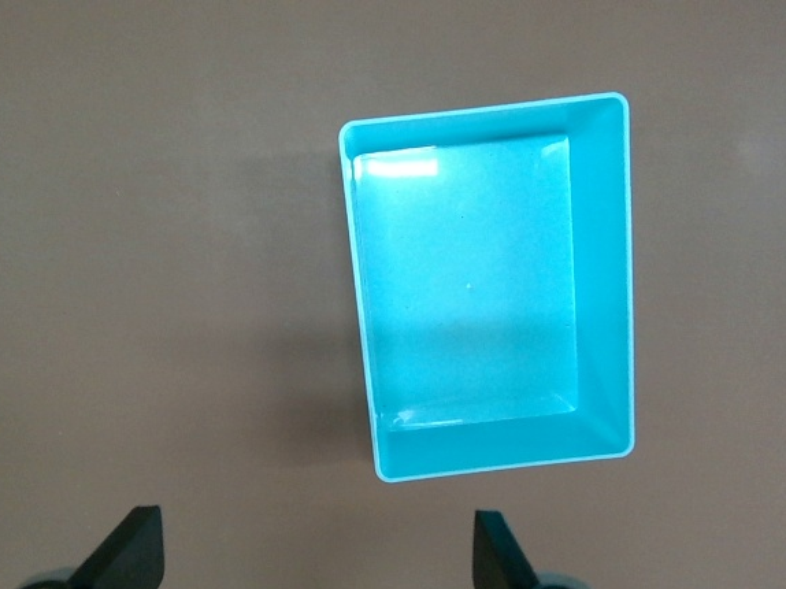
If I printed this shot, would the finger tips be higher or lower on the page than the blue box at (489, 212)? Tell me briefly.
The finger tips are lower in the shot.
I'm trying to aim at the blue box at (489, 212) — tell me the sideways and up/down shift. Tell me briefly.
Correction is 15.0 centimetres to the right and 13.6 centimetres up.
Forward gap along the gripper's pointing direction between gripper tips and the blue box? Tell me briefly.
About 39.7 centimetres.
